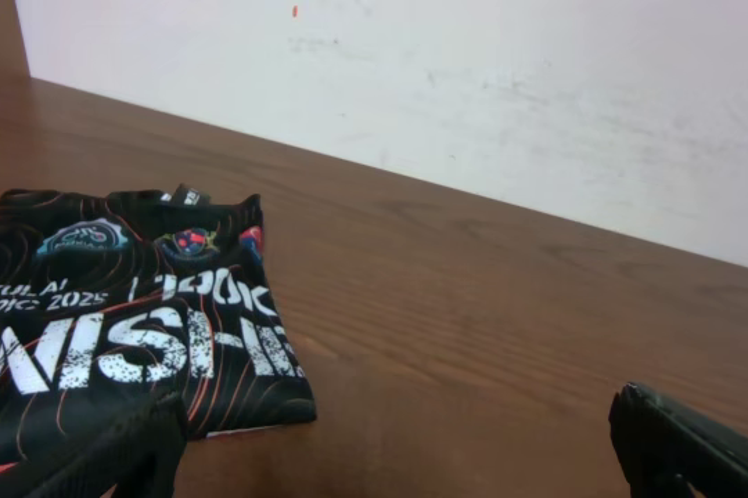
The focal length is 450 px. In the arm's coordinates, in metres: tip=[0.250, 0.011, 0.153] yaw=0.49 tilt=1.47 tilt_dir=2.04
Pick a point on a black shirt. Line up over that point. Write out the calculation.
Black shirt: pixel (122, 332)
Spot straight below the gripper: below the image
Error right in the image ≈ -0.125 m
Error up in the image ≈ 0.120 m
Image right, in the arm's axes = (cos(yaw), sin(yaw)) = (cos(0.49), sin(0.49)) = (0.882, 0.471)
Image up, in the arm's axes = (-sin(yaw), cos(yaw)) = (-0.471, 0.882)
Move = error right × image right + error up × image up = -0.125 × (0.882, 0.471) + 0.120 × (-0.471, 0.882) = (-0.167, 0.047) m
New position = tip + move = (0.250, 0.011) + (-0.167, 0.047) = (0.083, 0.058) m
Length of the move = √((-0.167)² + 0.047²) = 0.173 m
Lined up to begin with (within 0.02 m)? 0.173 ≥ 0.02, so no
